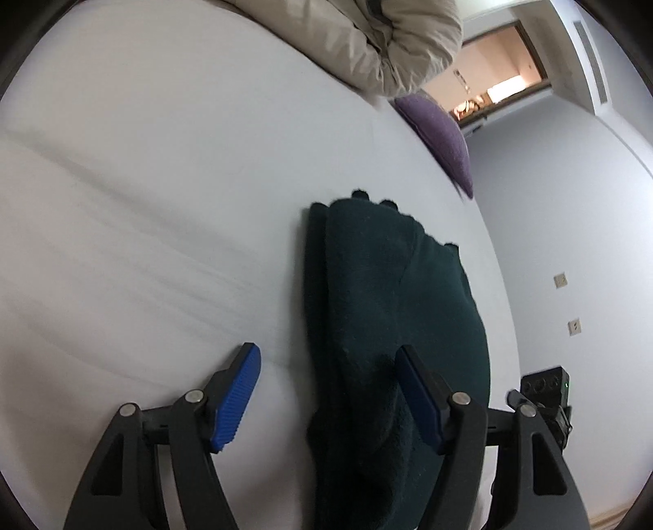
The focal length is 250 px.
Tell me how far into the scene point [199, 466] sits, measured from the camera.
Its depth is about 4.3 centimetres.
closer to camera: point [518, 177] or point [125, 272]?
Point [125, 272] is closer.
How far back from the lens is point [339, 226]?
The depth is 14.6 centimetres.
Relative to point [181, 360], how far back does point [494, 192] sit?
About 139.1 centimetres.
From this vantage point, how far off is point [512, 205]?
Its depth is about 136.8 centimetres.
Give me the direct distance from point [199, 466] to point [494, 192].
Looks like 204.3 centimetres.
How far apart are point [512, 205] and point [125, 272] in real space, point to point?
Best guess: 196.6 centimetres.
